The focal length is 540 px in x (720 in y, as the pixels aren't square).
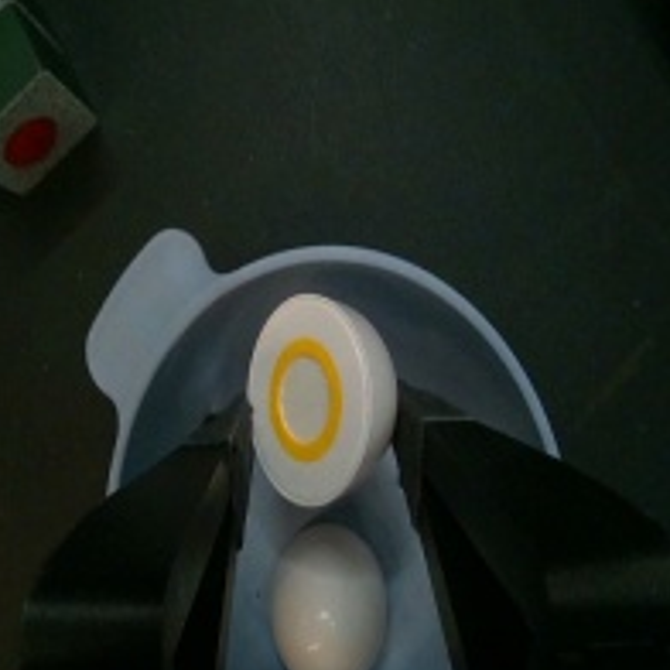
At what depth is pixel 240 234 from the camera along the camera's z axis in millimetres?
194

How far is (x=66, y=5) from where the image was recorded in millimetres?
201

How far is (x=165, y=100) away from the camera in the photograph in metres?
0.20

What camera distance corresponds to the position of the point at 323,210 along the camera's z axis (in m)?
0.19

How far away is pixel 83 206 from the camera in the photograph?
0.643 ft

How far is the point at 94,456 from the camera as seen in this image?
19.2 cm

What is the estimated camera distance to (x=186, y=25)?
0.20 metres

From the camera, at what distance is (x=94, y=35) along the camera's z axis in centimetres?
20.0
